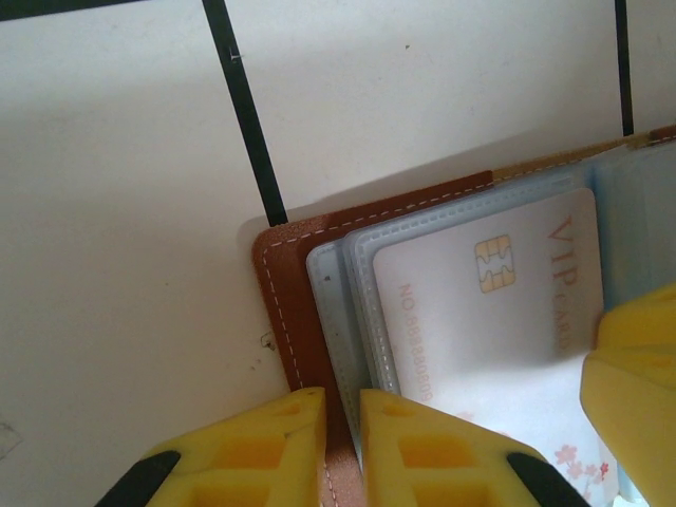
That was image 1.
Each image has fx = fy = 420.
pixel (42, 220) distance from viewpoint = 7.3 centimeters
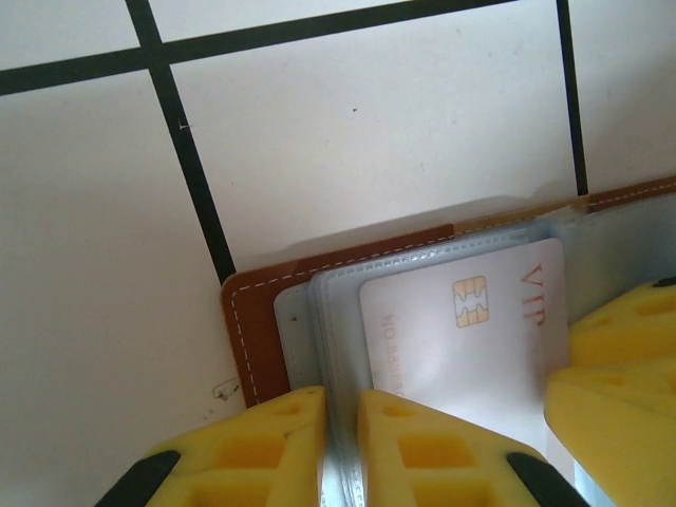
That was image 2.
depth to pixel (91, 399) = 8.5 centimeters
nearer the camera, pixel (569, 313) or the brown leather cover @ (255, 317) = the brown leather cover @ (255, 317)
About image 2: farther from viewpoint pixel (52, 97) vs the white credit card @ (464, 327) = the white credit card @ (464, 327)
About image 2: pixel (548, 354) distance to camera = 10.7 centimeters
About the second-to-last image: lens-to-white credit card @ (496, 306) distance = 9.2 centimeters
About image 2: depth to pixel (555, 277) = 10.5 centimeters
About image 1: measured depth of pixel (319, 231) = 8.7 centimeters
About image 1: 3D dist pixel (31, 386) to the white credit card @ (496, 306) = 9.4 centimeters
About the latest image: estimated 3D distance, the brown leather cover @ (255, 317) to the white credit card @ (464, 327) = 4.8 centimeters
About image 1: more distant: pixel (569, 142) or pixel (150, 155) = pixel (569, 142)
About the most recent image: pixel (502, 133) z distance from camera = 10.6 centimeters
